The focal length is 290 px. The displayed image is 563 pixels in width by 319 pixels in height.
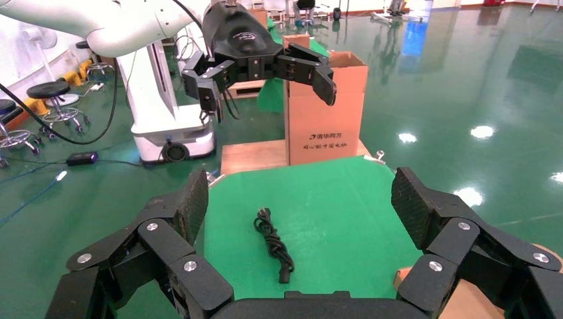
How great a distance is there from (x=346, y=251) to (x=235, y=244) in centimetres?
25.4

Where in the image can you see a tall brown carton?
(325, 109)

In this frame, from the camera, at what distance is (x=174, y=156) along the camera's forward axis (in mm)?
1801

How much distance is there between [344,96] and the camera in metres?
1.078

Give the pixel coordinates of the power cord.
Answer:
(272, 242)

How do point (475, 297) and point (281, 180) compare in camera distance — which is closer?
point (475, 297)

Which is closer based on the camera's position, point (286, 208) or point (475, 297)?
point (475, 297)

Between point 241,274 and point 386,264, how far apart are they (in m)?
0.311

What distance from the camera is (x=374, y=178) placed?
34.20 inches

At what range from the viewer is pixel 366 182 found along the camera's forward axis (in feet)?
2.800

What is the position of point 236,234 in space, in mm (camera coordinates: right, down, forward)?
(-113, 172, 697)

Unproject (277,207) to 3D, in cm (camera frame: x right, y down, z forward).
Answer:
(-1.5, 11.8, 77.5)

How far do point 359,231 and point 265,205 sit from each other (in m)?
0.251

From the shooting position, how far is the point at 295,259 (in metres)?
0.638

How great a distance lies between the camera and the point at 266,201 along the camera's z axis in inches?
31.17

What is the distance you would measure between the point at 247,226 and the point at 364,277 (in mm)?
293

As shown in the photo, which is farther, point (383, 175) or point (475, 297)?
point (383, 175)

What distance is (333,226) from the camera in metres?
0.714

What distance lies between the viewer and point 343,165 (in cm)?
93.0
